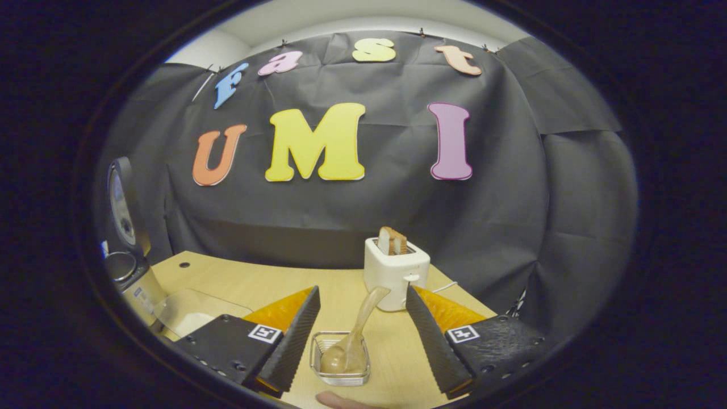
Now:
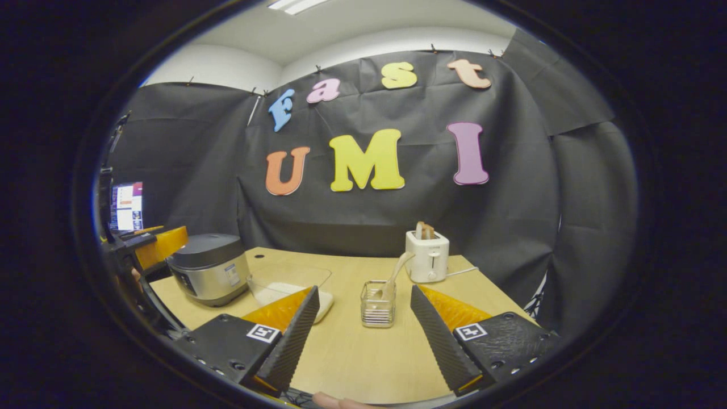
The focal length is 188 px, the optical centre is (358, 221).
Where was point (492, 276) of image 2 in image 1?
[469, 288]
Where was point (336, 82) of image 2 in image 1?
[298, 54]
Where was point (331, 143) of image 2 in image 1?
[273, 119]
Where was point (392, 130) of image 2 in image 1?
[354, 104]
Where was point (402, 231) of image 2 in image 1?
[359, 237]
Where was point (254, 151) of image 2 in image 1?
[188, 133]
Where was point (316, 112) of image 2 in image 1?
[264, 85]
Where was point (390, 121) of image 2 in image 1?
[353, 96]
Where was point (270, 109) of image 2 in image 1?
[217, 85]
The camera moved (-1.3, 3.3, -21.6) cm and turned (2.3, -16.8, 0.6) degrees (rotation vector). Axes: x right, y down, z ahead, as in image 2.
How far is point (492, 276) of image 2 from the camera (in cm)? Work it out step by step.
Same point in image 1: (469, 288)
Lens distortion: too large to triangulate
Estimated depth ≈ 68.1 cm
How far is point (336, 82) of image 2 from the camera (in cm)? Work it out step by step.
Same point in image 1: (298, 54)
Lens distortion: too large to triangulate
Estimated depth ≈ 82.5 cm
